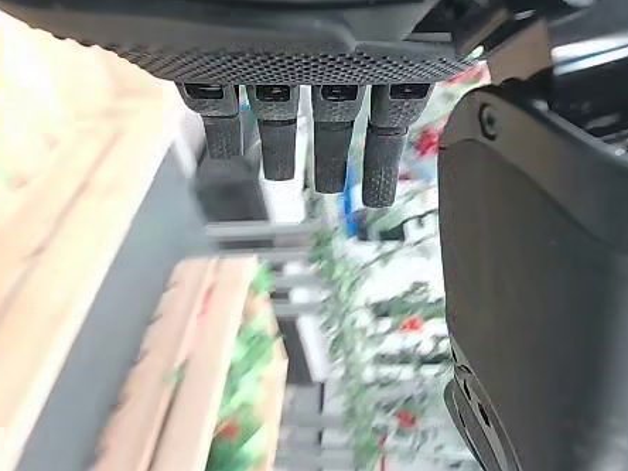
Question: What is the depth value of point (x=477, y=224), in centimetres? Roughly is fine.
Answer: 8 centimetres

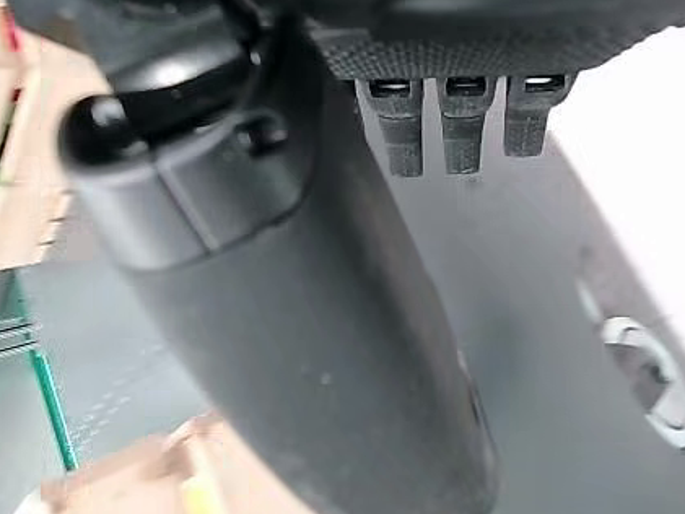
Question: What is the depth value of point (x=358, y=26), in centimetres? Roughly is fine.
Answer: 6 centimetres

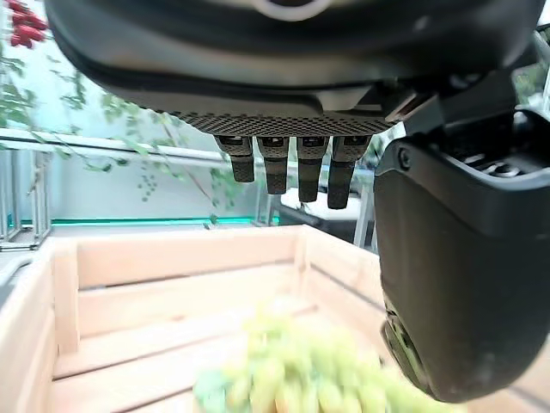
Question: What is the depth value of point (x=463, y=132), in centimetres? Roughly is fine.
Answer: 6 centimetres

